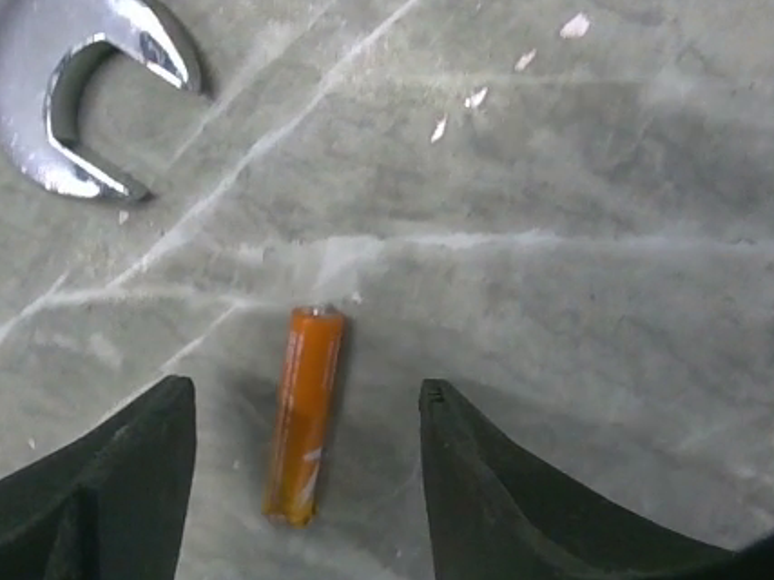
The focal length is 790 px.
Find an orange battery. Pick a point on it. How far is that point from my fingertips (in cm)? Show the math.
Where the fingertips would meet: at (302, 392), depth: about 14.9 cm
Orange battery: at (316, 328), depth: about 14.9 cm
Ahead = object depth - fingertip depth = 14.9 - 14.9 = 0.0 cm
Right of the fingertips: about 0.3 cm
Down from the fingertips: about -1.2 cm
Straight-line distance = sqrt(ahead^2 + right^2 + down^2) = sqrt(0.0^2 + 0.3^2 + (-1.2)^2) = 1.2 cm
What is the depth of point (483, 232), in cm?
14.7
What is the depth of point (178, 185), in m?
0.160
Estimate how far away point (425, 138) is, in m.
0.147
